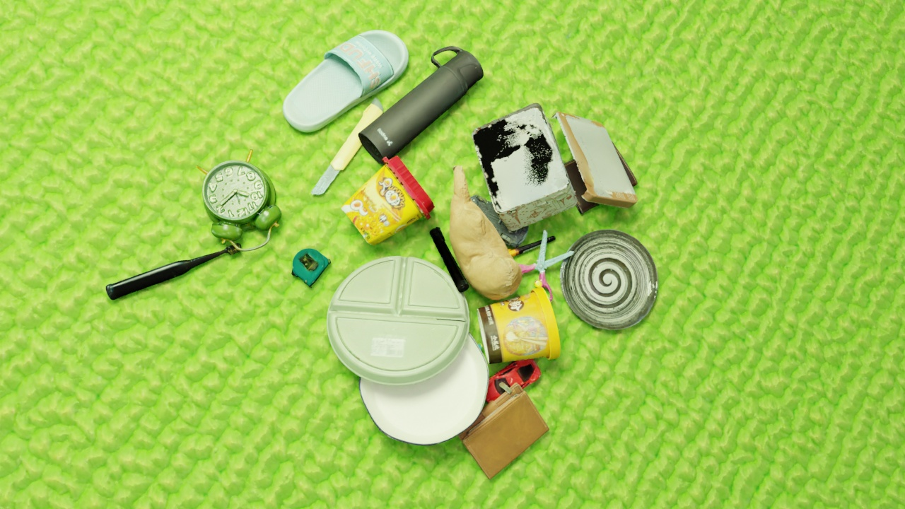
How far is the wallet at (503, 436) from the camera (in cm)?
105.2
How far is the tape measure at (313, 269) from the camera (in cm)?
107.0
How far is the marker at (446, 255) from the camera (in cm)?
107.7
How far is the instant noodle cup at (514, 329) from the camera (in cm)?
106.0
